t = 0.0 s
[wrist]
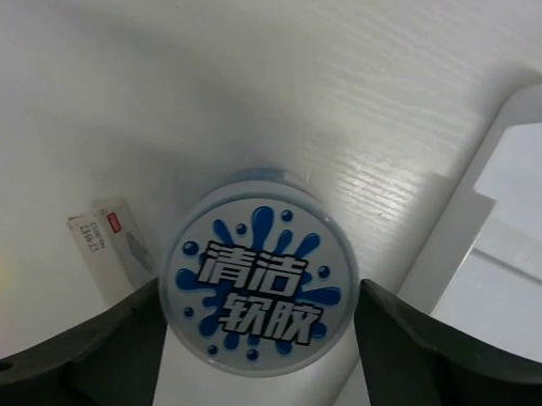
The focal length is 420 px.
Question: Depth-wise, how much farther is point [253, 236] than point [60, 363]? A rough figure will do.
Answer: about 2 inches

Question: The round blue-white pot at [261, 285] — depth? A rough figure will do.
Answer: about 5 inches

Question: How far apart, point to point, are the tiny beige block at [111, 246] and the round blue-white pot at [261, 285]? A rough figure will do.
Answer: about 3 inches

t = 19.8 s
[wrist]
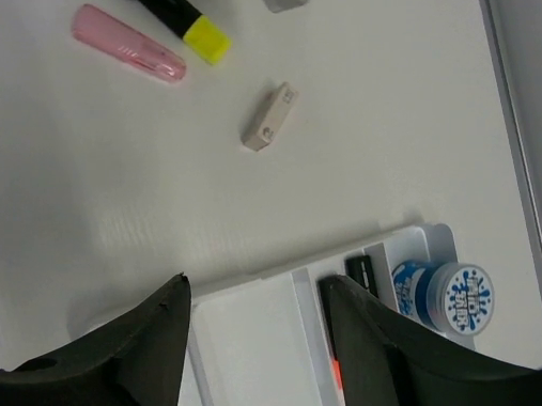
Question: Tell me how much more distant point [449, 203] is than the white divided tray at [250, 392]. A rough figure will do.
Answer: about 4 inches

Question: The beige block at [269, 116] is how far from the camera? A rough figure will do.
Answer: about 14 inches

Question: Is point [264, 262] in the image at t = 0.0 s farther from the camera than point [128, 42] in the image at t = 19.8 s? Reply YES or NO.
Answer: NO

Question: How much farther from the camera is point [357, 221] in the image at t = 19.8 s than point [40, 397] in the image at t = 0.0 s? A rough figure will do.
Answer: 14 inches

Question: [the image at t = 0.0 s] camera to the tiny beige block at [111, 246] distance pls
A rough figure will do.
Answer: about 7 inches

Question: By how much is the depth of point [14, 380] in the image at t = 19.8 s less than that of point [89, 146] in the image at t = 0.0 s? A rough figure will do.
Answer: 5 inches

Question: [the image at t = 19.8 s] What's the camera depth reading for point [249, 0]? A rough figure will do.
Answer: about 15 inches

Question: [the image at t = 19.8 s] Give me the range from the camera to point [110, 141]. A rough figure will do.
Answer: about 13 inches

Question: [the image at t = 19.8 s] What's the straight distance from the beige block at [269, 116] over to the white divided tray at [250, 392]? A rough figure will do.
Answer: about 9 inches

